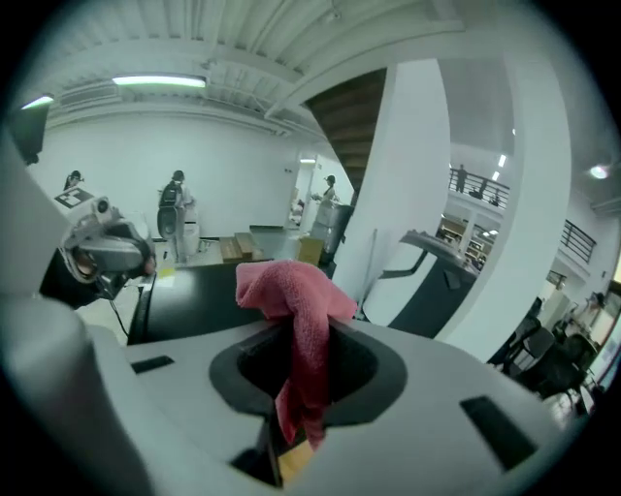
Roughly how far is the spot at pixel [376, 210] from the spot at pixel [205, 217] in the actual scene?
About 3250mm

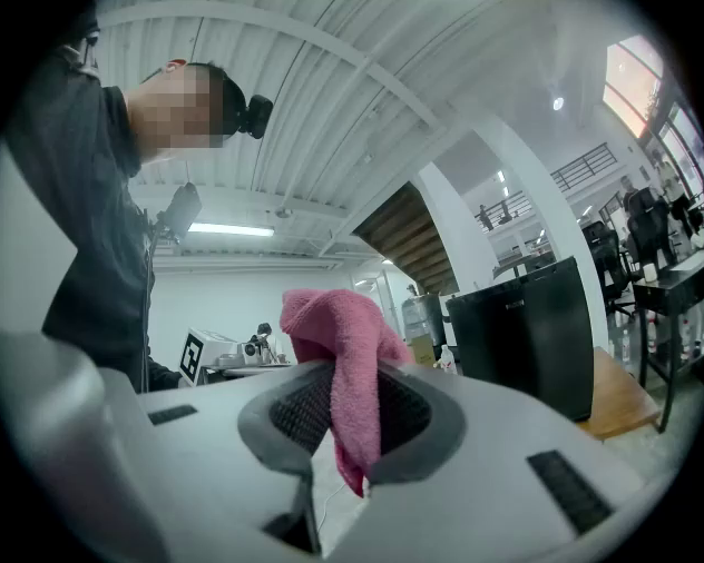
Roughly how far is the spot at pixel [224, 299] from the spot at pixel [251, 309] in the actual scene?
About 510mm

